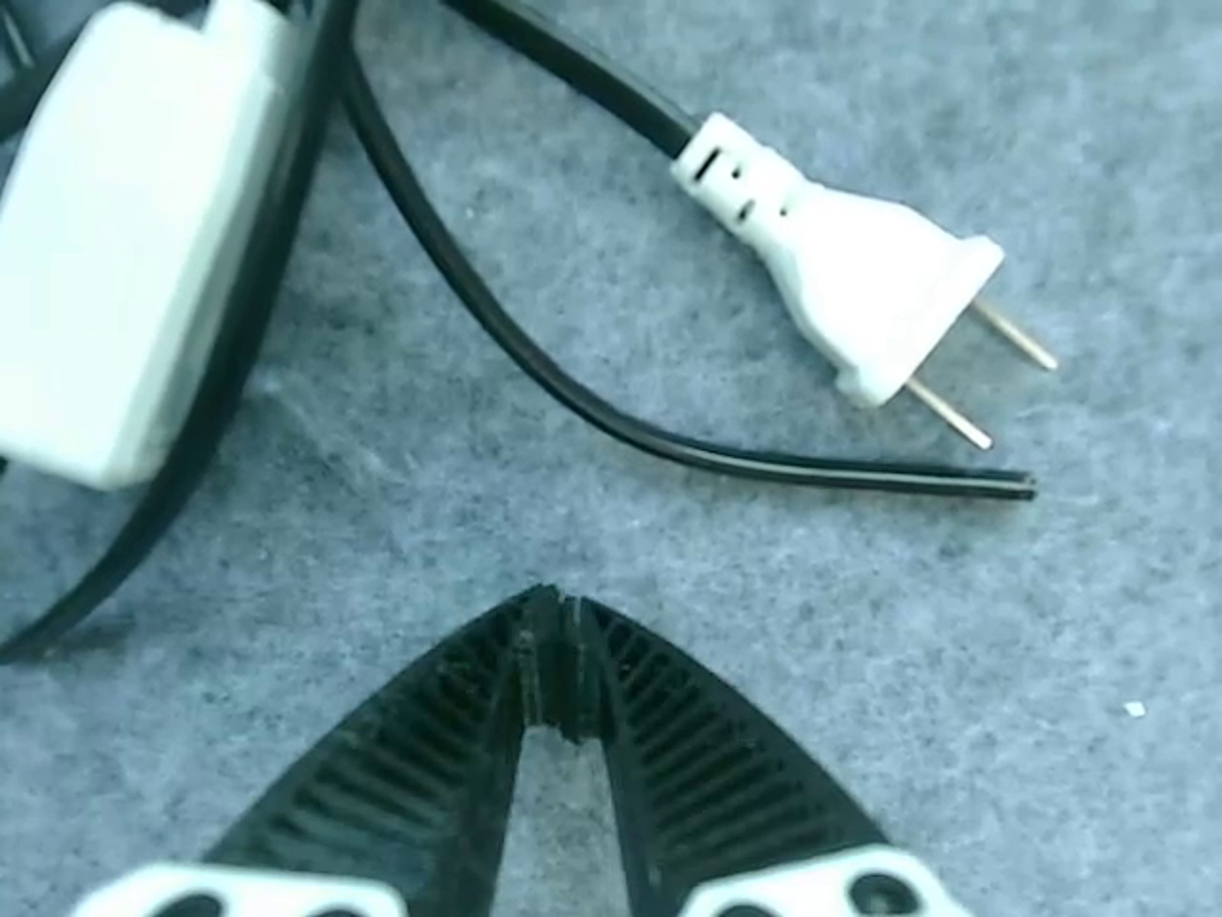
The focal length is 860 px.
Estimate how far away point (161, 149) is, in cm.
9.6
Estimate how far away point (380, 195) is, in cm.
12.8
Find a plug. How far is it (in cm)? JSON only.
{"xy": [875, 281], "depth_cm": 11.5}
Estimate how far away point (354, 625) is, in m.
0.133
